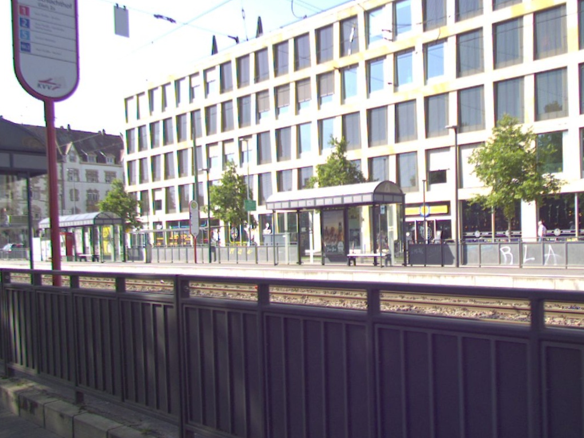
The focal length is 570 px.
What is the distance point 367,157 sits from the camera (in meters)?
44.7

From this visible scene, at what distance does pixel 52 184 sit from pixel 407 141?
38.6 meters

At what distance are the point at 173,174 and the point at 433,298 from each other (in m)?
54.4

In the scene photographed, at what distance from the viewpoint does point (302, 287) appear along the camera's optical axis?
58.8ft

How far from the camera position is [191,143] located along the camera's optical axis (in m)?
62.9

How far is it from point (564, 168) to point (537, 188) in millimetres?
8198

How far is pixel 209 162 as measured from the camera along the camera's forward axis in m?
61.1

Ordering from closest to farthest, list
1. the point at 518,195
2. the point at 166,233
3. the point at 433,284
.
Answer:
the point at 433,284
the point at 518,195
the point at 166,233

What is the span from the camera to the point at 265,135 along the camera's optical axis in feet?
177

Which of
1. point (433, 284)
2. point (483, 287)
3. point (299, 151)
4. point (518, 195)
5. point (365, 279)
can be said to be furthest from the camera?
point (299, 151)

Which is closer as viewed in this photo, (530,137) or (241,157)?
(530,137)

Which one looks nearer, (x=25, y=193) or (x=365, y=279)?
(x=25, y=193)

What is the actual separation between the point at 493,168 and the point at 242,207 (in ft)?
73.7

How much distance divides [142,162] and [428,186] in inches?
1574

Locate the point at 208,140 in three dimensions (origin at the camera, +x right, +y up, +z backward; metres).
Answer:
(-8.29, 7.68, -59.95)

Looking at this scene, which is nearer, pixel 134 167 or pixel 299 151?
pixel 299 151

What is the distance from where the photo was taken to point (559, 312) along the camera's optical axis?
31.8 feet

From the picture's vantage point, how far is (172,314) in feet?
28.0

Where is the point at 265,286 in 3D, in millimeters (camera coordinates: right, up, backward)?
(-796, -2048, -17975)

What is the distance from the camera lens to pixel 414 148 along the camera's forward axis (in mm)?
41297

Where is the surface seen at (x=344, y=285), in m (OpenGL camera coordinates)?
(1.54, -1.89, -16.68)

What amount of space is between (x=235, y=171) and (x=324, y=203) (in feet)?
90.1

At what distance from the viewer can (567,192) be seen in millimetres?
33091
